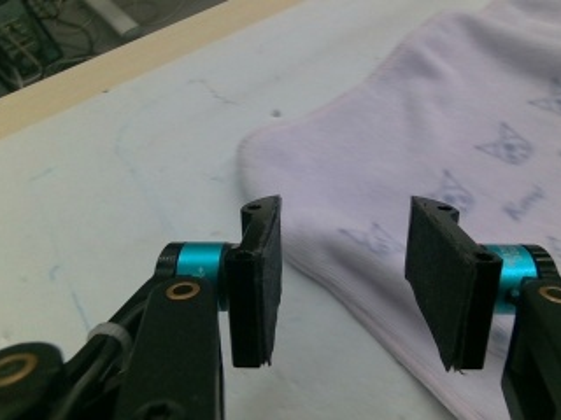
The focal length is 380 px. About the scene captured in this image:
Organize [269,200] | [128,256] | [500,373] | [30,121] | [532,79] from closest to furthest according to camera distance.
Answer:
[269,200], [500,373], [128,256], [532,79], [30,121]

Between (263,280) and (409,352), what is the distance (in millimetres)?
107

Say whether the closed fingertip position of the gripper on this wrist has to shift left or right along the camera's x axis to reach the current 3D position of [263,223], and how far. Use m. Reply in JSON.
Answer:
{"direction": "left", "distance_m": 0.022}

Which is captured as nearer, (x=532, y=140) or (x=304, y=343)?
(x=304, y=343)

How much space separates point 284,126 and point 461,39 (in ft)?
0.43

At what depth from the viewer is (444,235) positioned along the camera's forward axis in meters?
0.08

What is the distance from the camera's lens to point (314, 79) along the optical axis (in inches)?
10.00

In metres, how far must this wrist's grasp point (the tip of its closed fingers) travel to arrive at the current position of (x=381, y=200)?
0.09

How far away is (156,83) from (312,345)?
206 mm

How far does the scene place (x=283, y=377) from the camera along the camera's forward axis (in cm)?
15.9

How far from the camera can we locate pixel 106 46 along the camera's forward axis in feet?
4.51

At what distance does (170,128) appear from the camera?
24.4 centimetres

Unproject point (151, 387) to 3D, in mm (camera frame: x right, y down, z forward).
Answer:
(-17, 24, 51)

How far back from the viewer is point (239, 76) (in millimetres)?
264

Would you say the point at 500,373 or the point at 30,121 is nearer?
the point at 500,373

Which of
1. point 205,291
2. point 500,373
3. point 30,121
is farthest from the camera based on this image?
point 30,121

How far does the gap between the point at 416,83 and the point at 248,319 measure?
0.21 metres

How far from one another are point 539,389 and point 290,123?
0.643 ft

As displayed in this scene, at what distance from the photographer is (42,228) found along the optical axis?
8.44 inches

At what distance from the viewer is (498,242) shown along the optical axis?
6.94 inches

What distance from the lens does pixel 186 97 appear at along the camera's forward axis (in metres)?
0.26

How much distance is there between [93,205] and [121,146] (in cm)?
4.3

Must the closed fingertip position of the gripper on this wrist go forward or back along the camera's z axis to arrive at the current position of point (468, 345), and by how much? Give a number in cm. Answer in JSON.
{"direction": "back", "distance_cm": 3.9}

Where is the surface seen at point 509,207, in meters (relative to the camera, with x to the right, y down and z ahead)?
(0.117, -0.001, 0.185)

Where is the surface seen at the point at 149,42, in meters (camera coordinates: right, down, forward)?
(-0.106, -0.137, 0.319)

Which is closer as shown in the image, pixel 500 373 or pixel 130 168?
pixel 500 373

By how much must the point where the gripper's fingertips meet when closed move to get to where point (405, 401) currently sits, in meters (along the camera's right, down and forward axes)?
(0.032, 0.069, 0.035)
